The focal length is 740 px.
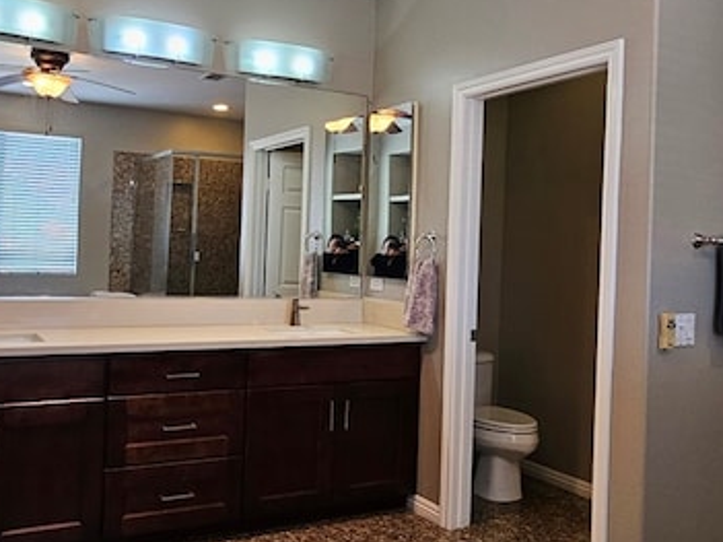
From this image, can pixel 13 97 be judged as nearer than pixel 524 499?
Yes

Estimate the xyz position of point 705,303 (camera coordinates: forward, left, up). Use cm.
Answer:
(277, -122, -11)

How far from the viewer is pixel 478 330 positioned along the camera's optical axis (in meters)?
4.68

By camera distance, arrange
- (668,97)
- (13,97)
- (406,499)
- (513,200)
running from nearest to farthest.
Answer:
(668,97), (13,97), (406,499), (513,200)

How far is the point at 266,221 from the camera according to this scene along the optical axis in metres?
3.80

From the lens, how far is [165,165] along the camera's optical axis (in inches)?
138

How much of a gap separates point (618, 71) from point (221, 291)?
6.74ft

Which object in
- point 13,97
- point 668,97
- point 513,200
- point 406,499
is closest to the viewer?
point 668,97

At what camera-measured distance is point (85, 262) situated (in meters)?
3.32

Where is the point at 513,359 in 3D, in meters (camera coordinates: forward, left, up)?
(4.60, -0.91, -0.53)

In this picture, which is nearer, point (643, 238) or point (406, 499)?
point (643, 238)

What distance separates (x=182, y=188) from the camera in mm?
3542

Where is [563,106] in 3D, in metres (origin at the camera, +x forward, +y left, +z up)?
(4.30, -1.13, 0.94)

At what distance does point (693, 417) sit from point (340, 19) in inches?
102

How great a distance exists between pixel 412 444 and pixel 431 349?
0.48 meters

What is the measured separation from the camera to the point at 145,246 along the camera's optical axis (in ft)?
11.3

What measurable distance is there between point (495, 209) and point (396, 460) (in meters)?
1.79

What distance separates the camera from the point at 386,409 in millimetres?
3612

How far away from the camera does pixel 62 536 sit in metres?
2.79

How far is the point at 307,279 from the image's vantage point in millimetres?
3957

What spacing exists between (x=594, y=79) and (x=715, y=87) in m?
1.43

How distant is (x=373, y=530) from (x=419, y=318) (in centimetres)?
99

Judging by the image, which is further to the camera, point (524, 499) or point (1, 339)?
point (524, 499)
